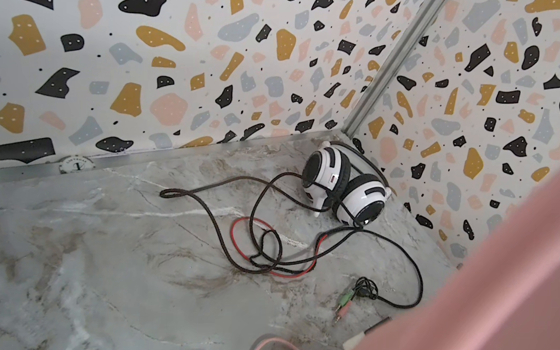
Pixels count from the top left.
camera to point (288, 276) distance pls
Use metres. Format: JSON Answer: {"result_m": 0.521}
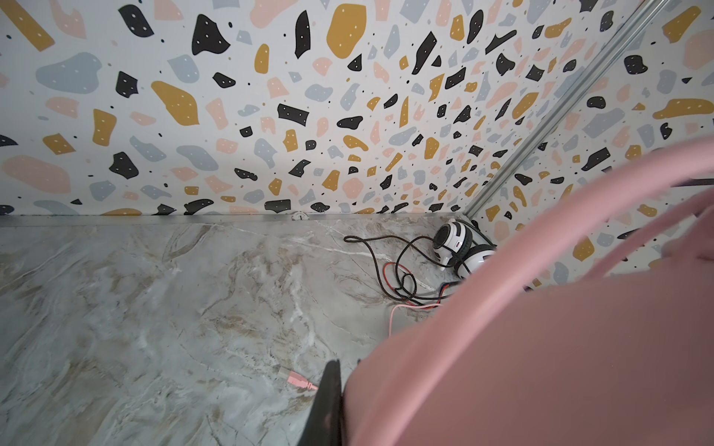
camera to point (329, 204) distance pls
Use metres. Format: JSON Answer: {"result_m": 0.610}
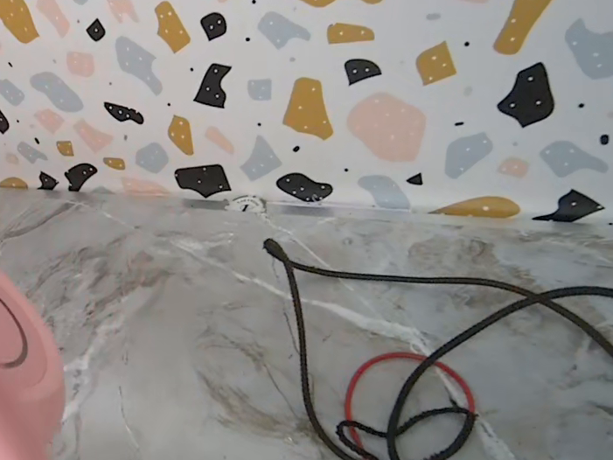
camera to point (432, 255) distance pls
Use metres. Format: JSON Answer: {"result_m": 0.509}
